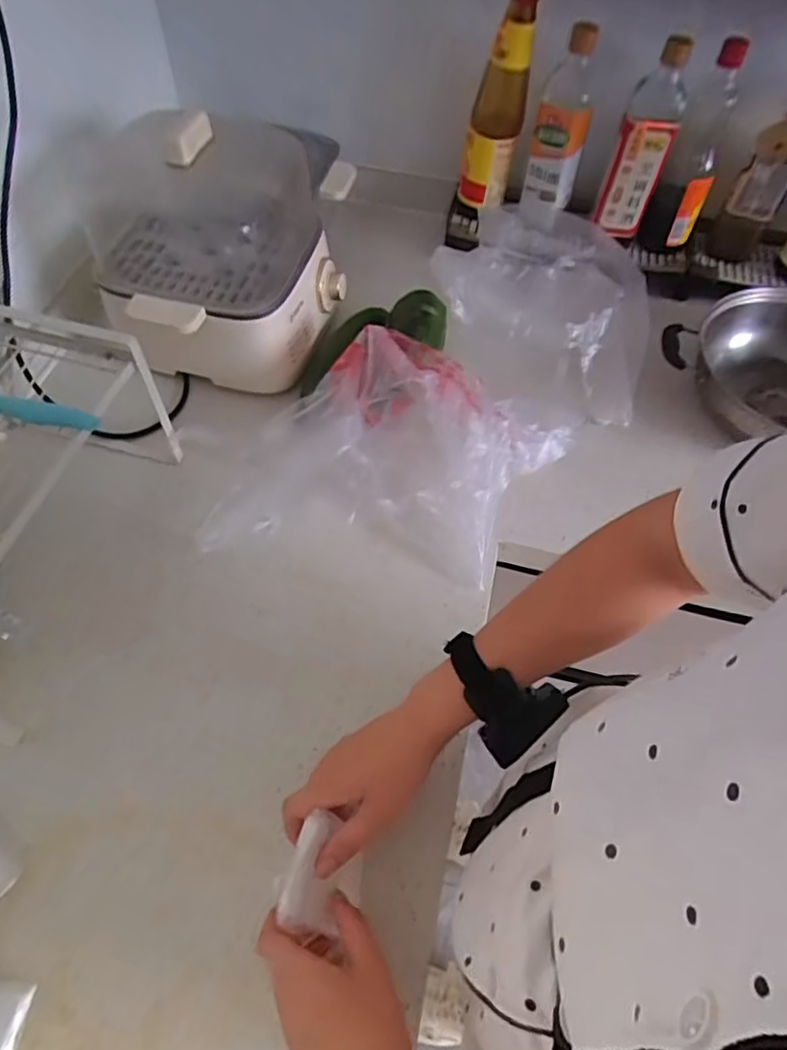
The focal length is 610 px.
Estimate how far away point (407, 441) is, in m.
0.583
